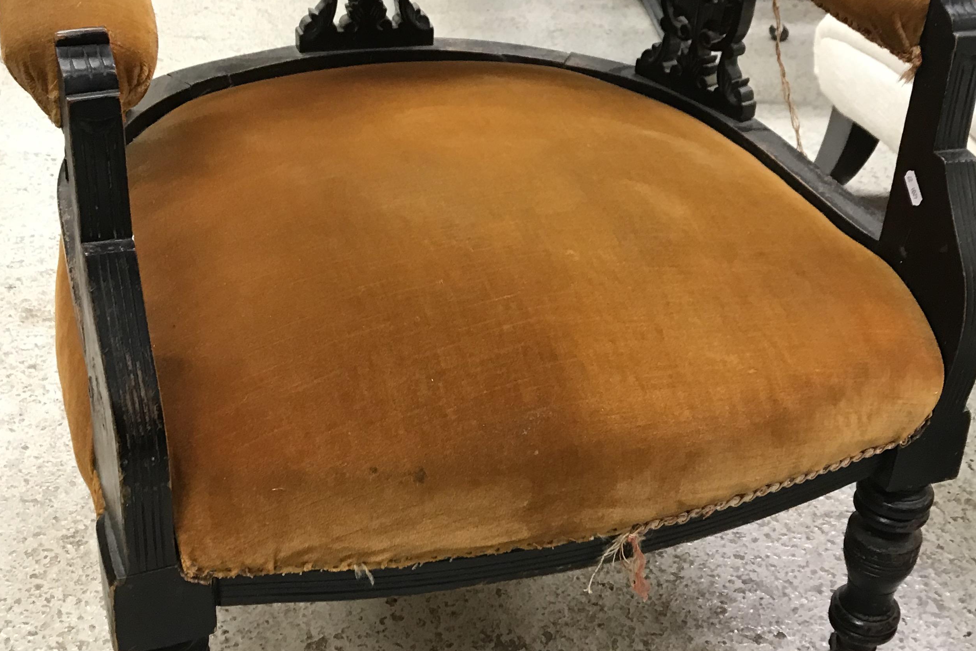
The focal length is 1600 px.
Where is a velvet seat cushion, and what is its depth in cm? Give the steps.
Location: (487, 320)
Edges: (57, 307), (930, 332)
Span in the image = √((930 - 57)² + (332 - 307)²) = 873 px
Real span ≈ 52.0 cm
Depth = focal length · real span / span in the image = 1600 · 52.0 / 873 = 95.3 cm
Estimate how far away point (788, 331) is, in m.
0.966
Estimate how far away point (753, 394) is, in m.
0.937
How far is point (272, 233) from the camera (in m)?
0.978
